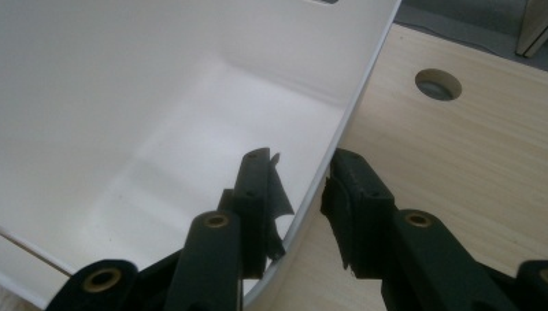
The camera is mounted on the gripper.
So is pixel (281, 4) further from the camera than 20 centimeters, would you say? Yes.
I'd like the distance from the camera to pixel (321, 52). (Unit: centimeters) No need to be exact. 28
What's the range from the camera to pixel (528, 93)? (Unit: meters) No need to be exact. 0.31
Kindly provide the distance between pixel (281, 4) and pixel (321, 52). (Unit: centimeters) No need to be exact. 6
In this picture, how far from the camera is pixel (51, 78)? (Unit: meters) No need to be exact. 0.21
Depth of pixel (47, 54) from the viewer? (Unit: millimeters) 201
